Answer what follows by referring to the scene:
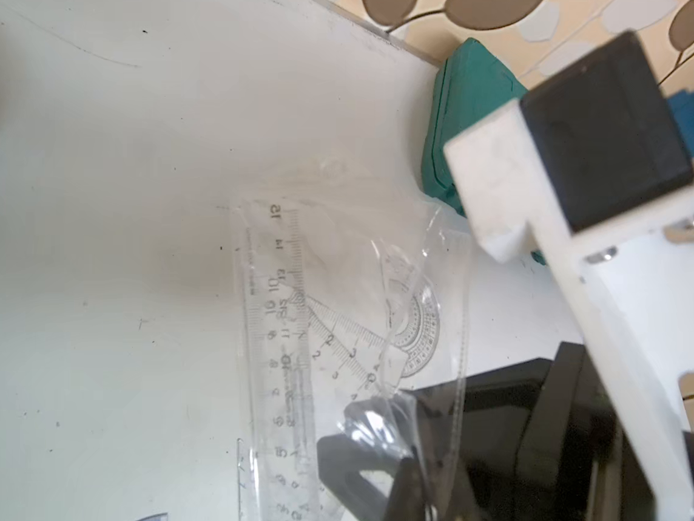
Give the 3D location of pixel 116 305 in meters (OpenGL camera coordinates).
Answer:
(-0.128, -0.023, -0.266)

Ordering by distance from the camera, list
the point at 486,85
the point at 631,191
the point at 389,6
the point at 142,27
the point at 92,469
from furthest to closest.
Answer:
the point at 389,6 > the point at 486,85 > the point at 142,27 > the point at 92,469 > the point at 631,191

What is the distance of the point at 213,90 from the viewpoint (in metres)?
0.337

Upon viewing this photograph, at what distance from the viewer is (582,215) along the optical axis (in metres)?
0.085

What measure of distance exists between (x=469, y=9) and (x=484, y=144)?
445 mm

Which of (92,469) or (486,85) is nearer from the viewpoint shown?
(92,469)

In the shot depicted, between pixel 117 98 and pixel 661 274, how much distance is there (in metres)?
0.330

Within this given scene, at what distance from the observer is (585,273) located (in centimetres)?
8.7

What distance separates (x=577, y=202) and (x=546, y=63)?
1.757 feet

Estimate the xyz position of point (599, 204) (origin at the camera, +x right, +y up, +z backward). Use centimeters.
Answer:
(5.7, 1.2, -8.3)

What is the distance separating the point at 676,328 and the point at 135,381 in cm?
26.3

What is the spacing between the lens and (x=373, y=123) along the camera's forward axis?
1.319 feet

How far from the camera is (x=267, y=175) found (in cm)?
33.4

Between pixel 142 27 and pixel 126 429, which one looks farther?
pixel 142 27

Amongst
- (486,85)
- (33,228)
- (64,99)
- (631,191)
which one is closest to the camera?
(631,191)

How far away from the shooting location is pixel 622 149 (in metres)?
0.079

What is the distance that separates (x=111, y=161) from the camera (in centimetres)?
29.0

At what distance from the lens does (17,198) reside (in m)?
0.263

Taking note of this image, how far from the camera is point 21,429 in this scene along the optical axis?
234 millimetres

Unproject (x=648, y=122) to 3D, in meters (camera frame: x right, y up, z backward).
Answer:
(0.065, 0.028, -0.075)

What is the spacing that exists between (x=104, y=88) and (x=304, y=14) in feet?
0.634

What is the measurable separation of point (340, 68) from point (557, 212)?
14.26 inches

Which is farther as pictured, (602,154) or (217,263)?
(217,263)
